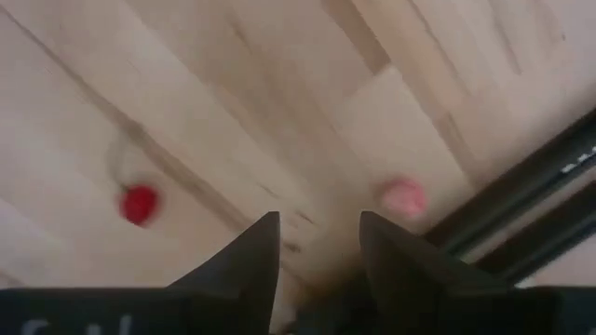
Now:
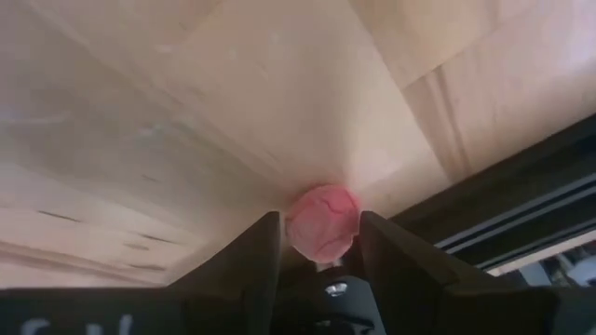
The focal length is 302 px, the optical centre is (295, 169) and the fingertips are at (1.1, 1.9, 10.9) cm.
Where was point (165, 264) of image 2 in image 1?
[302, 245]
